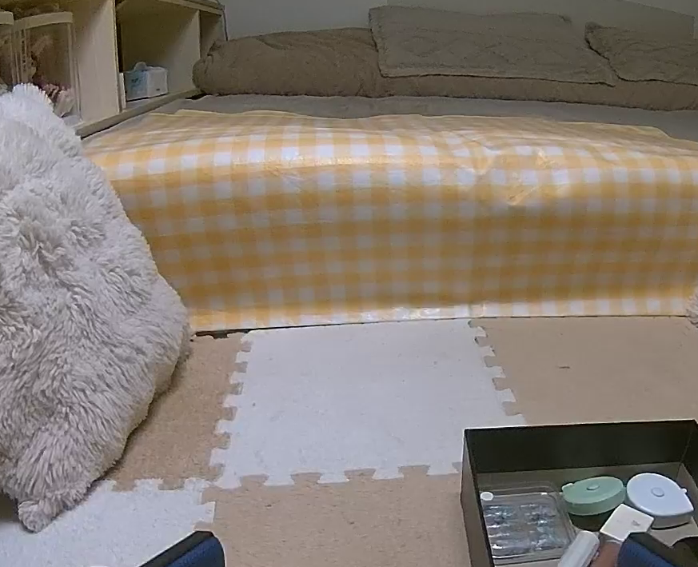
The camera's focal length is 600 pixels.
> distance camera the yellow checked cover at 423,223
About 69.0 cm from the camera.
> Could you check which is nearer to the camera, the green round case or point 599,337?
Looks like the green round case.
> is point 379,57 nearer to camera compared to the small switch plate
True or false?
I can't see the small switch plate here.
